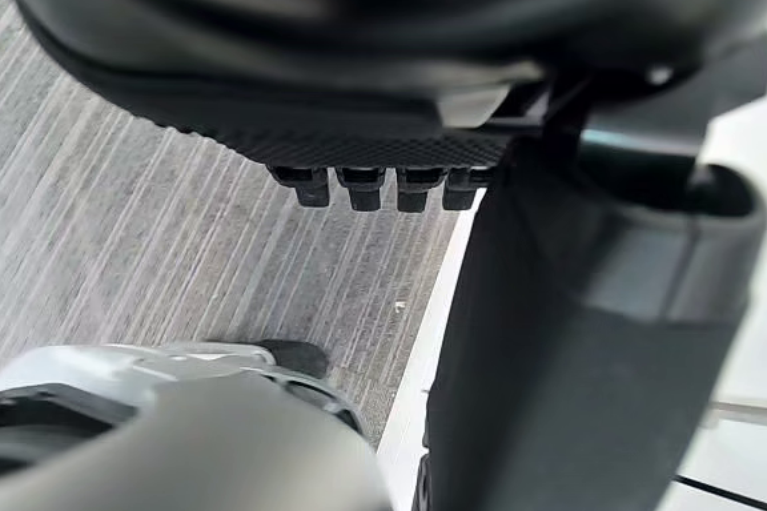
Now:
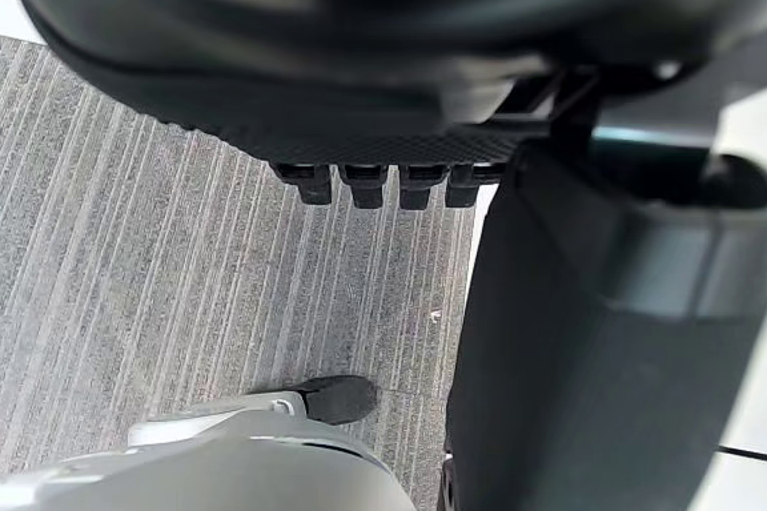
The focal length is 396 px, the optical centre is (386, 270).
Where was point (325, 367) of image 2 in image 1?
[282, 333]
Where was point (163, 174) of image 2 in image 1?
hidden
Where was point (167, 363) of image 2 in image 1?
[127, 297]
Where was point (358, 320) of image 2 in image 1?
[324, 294]
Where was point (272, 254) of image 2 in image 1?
[254, 213]
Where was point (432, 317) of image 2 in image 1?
[395, 306]
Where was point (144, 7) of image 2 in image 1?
on the gripper
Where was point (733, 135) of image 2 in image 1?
hidden
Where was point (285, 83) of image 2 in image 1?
on the gripper
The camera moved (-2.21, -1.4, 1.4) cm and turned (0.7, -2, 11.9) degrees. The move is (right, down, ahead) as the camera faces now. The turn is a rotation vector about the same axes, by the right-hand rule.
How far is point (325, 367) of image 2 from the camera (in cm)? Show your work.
Same point in image 1: (282, 333)
Lens distortion: small
With the camera's turn undone = (282, 333) rotated by (-0.7, 2, -11.9) degrees = (312, 356)
Shift in x = 312 - 325 = -13 px
Pixels from centre = 312 - 386 = -74 px
Depth = (focal length * move right - pixels from centre * move ahead) / shift = (396 * (-2.21) - (-74) * 1.4) / (-13) = (-875.16 - (-103.6)) / (-13) = -771.56 / (-13) = 59.4 cm
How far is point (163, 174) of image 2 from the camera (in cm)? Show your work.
Same point in image 1: hidden, so can't triangulate
Depth by eye ≈ 60.5 cm
